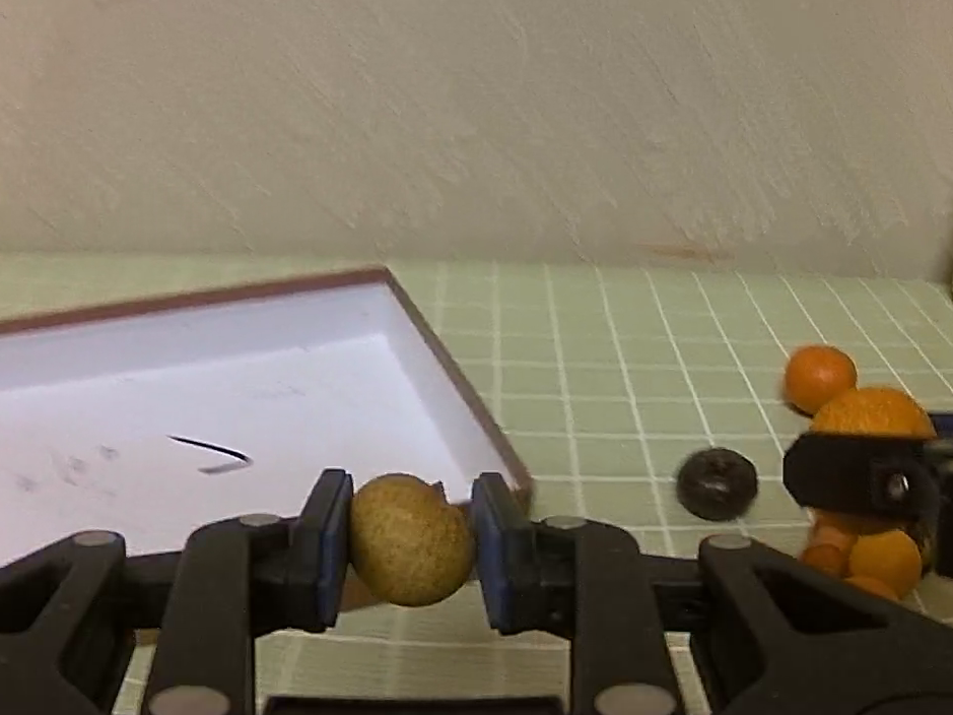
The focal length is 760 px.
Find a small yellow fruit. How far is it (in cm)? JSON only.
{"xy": [408, 535], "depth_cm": 13.0}
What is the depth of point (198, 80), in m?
0.541
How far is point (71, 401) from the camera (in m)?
0.399
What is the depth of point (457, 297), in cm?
51.6
